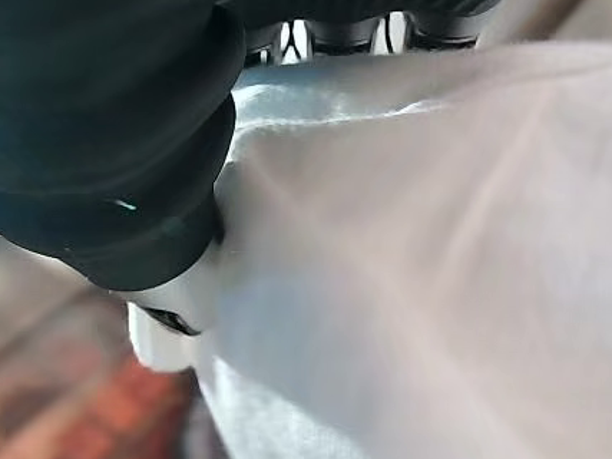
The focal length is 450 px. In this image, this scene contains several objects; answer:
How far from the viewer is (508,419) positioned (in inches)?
2.98

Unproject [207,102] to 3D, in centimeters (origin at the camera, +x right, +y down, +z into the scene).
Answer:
(-1.3, -1.7, 6.3)

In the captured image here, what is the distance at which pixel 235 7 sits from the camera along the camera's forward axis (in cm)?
7.2

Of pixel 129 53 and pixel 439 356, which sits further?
pixel 439 356

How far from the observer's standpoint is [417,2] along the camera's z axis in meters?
0.102

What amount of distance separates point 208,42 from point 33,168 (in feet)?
0.088

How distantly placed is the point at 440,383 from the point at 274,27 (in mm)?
81

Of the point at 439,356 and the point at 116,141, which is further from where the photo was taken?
the point at 439,356

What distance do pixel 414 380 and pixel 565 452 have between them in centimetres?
2.5

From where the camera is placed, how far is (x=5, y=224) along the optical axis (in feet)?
0.206

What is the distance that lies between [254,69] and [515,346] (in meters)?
0.082

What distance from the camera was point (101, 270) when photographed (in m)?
0.070

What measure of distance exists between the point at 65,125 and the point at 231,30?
0.027m

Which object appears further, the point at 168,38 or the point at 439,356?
the point at 439,356

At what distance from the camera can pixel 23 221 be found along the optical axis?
2.42 inches

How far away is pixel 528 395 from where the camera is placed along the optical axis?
3.06 inches

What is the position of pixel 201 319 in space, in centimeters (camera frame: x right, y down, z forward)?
(-2.0, 1.7, 8.4)

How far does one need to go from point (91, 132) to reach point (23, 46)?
0.47 inches

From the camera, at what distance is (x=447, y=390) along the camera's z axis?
3.07 inches

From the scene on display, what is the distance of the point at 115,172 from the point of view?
0.057 m

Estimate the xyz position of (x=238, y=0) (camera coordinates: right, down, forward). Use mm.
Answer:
(-12, -38, 81)
